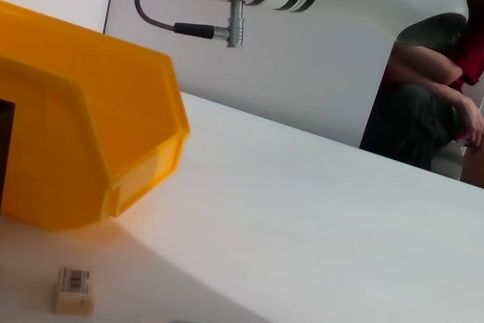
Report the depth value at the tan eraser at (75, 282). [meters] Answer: The tan eraser at (75, 282) sits about 0.363 meters away.
